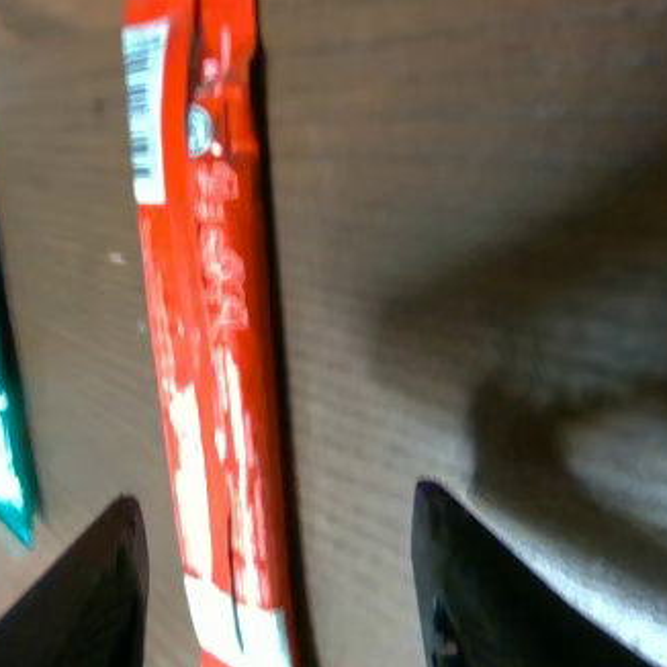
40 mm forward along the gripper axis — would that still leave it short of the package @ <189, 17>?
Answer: Yep
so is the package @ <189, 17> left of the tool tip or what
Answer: Yep
